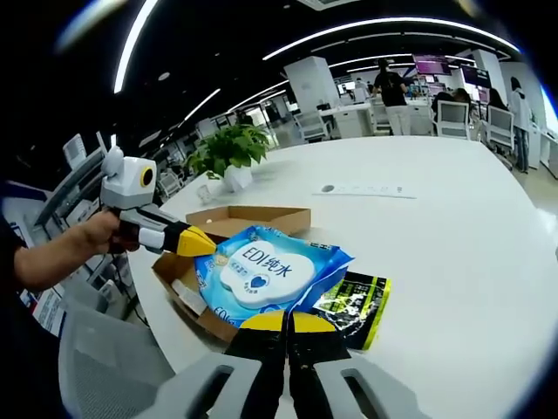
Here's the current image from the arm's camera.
Query: Need the closer of the surface at <235, 210> and the surface at <183, 130> to the camera.
Result: The surface at <235, 210>, by the look of it.
Query: Does the surface at <364, 104> appear closer to the camera than the surface at <336, 340> in this picture? Return a boolean.
Result: False
Query: How far is the surface at <130, 203> from where the picture was taken?
Result: 0.16m or so.
Query: Need depth of the surface at <316, 88> from the camera.
Result: 4.26m from the camera.
